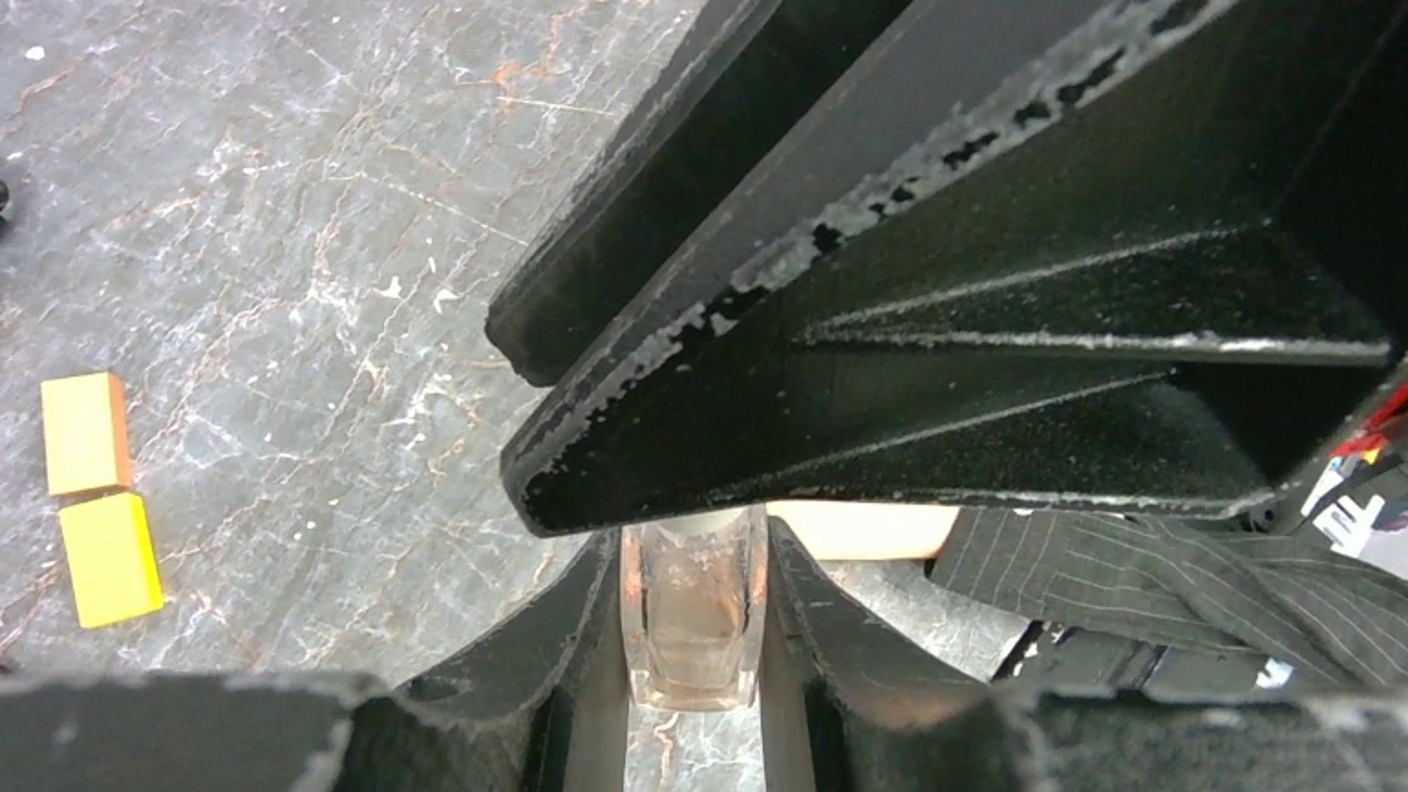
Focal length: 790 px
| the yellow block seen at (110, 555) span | 2.0 in. |
